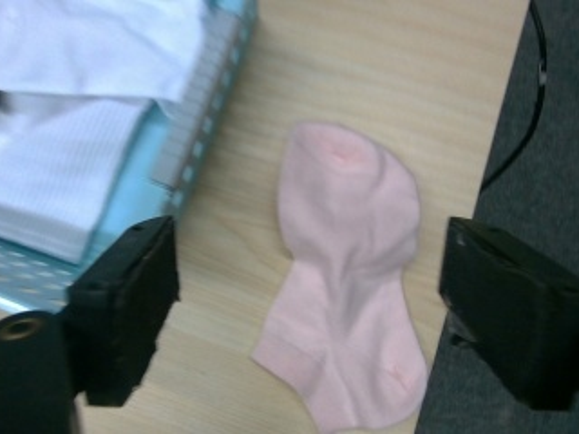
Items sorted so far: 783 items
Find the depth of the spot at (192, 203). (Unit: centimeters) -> 23.7 centimeters
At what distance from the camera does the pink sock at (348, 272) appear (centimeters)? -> 23.1 centimeters
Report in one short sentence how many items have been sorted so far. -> So far, 783 items have been sorted.
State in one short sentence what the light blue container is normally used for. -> It is normally used for storing and organizing small items.
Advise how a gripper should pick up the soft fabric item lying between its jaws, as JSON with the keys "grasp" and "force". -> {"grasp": "pinch a fold of the fabric near its middle", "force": "gentle but firm enough to stop it slipping"}
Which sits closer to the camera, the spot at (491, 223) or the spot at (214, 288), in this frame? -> the spot at (214, 288)
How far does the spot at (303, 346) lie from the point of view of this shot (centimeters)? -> 22.5 centimeters
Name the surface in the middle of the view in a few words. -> A light wood-grain tabletop
